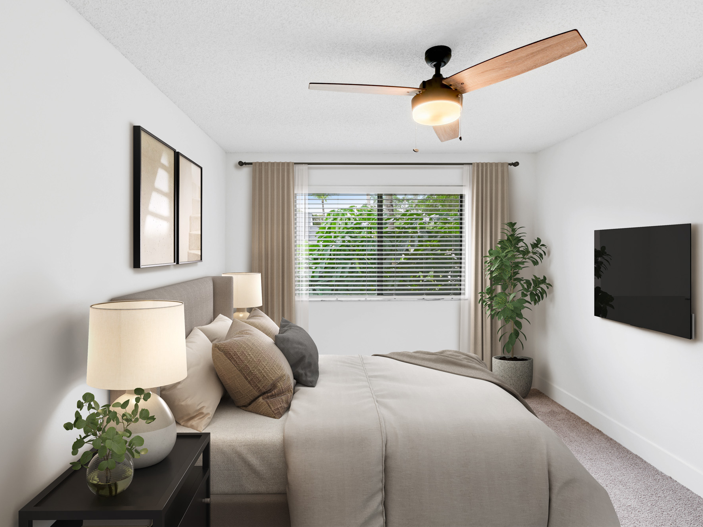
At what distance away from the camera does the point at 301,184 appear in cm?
471

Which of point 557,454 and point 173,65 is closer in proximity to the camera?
point 557,454

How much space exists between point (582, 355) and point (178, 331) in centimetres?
362

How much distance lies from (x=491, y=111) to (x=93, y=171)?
2.78m

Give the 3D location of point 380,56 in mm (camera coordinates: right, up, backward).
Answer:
(158, 1151, -2449)

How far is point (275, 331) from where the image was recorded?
10.4 ft

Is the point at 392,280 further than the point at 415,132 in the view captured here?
Yes

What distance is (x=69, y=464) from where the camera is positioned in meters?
1.82

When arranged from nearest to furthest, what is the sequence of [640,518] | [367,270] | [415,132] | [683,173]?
[640,518] < [683,173] < [415,132] < [367,270]

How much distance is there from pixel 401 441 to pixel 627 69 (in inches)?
98.7

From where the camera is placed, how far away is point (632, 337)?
3379 millimetres

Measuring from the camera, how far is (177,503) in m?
1.62

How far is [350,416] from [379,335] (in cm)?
270

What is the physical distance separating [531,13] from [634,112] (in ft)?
6.03

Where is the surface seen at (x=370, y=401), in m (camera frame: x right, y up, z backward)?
(0.10, -0.75, -2.37)

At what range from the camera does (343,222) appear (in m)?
4.84

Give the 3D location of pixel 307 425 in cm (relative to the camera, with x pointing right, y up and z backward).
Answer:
(-21, -77, -208)

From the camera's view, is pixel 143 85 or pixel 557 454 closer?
pixel 557 454

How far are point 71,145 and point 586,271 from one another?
3926 mm

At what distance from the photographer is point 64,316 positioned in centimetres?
176

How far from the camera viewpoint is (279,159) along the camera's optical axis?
186 inches

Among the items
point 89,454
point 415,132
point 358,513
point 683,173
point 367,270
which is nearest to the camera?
point 89,454

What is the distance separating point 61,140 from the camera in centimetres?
174
